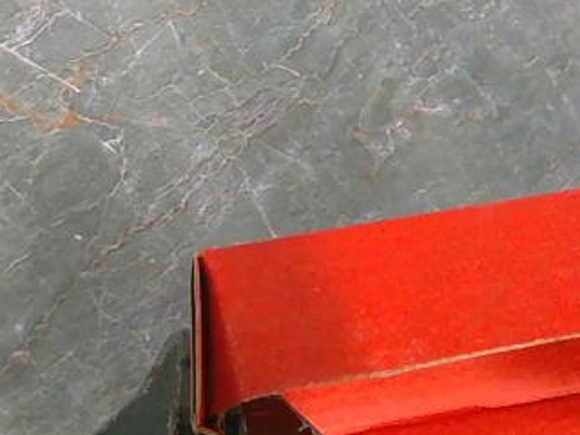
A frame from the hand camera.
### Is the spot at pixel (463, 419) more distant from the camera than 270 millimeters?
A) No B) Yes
A) No

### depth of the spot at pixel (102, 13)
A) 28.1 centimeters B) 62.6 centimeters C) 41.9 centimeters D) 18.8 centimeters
A) 28.1 centimeters

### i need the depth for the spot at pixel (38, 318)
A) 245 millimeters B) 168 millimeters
A) 245 millimeters

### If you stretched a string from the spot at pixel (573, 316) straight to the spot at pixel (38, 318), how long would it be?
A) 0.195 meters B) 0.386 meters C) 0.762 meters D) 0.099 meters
A) 0.195 meters

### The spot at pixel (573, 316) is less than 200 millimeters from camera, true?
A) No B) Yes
B) Yes

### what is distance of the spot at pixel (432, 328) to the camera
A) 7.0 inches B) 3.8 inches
B) 3.8 inches

